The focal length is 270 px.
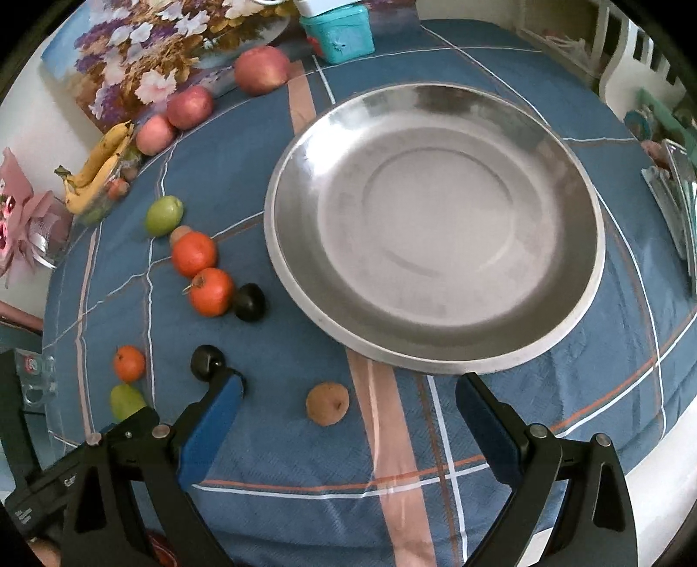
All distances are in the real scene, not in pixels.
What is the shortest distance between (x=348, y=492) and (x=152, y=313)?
0.762 ft

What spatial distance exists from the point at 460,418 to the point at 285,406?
10.8 centimetres

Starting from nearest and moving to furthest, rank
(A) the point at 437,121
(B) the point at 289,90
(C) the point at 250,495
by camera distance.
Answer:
1. (C) the point at 250,495
2. (A) the point at 437,121
3. (B) the point at 289,90

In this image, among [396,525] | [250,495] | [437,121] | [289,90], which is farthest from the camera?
[289,90]

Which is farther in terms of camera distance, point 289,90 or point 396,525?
point 289,90

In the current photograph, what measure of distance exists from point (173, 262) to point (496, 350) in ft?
0.759

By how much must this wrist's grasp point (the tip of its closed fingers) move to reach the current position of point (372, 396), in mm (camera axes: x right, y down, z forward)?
(14, 20, 20)

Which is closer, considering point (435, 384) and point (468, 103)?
point (435, 384)

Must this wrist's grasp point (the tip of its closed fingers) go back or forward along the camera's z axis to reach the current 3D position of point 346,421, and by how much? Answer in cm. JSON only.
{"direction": "forward", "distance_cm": 1.9}

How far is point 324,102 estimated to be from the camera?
0.717 ft

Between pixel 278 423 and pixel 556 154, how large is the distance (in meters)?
0.279

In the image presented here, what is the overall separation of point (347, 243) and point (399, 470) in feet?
0.489

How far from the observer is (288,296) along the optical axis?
17.9cm

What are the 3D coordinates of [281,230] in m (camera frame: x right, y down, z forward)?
(-0.042, -0.044, 0.162)

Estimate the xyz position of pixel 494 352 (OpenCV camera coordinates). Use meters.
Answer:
(0.072, 0.026, 0.115)

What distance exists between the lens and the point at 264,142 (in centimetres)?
22.7

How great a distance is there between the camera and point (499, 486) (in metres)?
0.113

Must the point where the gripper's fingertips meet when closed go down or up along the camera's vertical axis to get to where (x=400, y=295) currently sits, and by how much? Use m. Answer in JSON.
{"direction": "up", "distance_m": 0.039}

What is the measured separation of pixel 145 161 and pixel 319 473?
50.4cm

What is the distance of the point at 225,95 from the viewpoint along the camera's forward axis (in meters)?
0.301

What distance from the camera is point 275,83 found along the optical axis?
0.249 metres

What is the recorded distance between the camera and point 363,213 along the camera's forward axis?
0.598 ft

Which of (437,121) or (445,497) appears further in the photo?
(437,121)

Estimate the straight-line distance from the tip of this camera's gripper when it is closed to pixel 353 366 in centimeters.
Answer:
2.9

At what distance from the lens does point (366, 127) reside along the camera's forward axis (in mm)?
192

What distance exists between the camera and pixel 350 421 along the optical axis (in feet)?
0.486

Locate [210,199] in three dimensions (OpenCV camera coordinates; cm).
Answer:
(-13.6, -9.9, 22.7)
